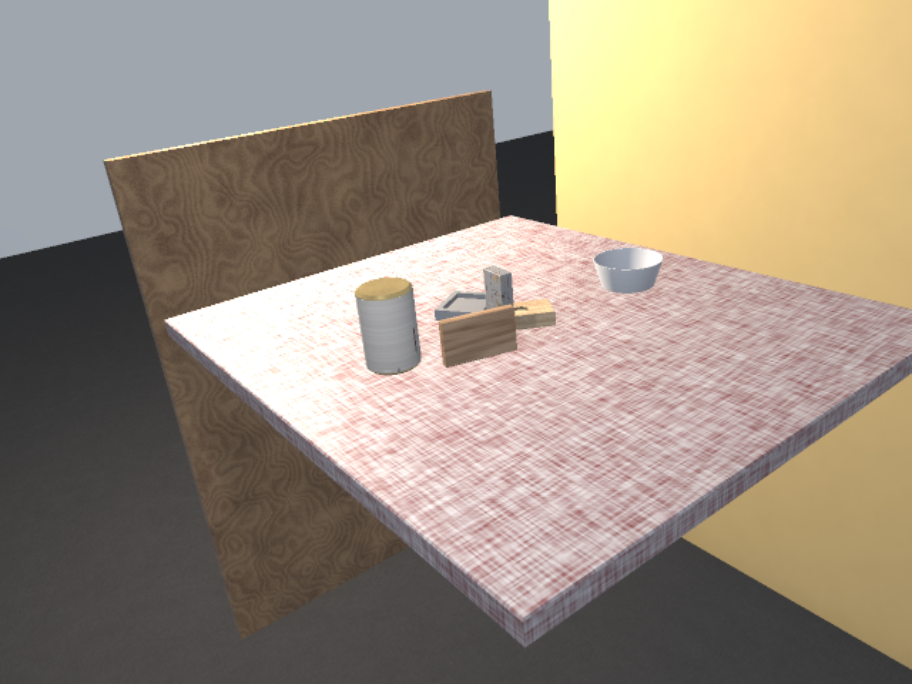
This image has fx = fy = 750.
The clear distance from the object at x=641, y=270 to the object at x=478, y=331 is 22.5 cm.
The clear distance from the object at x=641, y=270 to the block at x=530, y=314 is 10.9 cm.
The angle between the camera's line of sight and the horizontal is 24 deg.
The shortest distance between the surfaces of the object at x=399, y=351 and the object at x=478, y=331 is 3.0 cm.
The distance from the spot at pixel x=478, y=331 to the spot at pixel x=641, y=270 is 30.7 cm.
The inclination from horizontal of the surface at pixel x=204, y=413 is 90 deg.
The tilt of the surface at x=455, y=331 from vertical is 0 deg.
